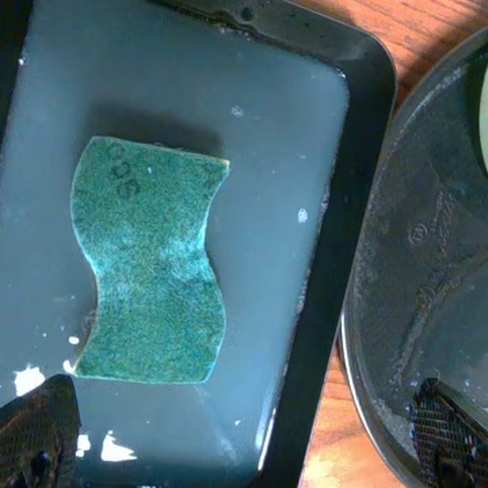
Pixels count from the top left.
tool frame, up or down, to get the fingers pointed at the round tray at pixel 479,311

down

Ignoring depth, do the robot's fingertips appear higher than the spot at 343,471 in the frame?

yes

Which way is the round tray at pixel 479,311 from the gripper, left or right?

right

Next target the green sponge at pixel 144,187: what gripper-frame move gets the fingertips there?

left 47 millimeters, up 5 millimeters and forward 127 millimeters

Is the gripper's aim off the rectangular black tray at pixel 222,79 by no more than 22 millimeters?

no

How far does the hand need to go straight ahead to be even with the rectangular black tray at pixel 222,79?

182 millimeters

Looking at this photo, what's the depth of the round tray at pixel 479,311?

302 millimeters

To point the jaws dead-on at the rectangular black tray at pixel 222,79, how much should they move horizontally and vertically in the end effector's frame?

left 12 millimeters and up 48 millimeters

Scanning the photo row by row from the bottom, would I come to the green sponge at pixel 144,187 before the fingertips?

no

